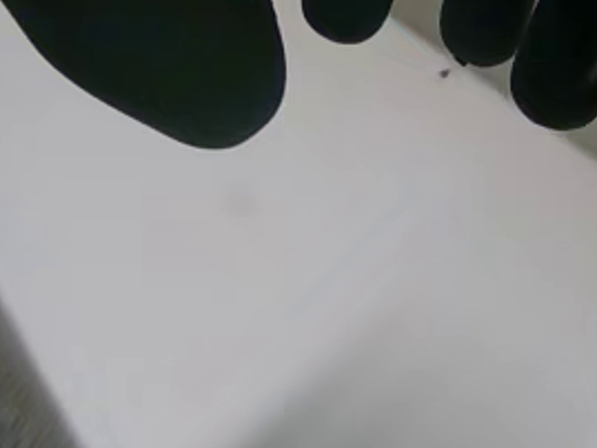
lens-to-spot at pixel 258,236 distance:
388 millimeters
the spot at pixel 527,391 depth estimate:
380 millimeters
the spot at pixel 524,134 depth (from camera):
620 millimeters
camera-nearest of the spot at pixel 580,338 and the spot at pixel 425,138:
the spot at pixel 580,338
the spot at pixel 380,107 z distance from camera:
545 millimeters
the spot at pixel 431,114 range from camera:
570 millimeters
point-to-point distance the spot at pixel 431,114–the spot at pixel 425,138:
42 millimeters
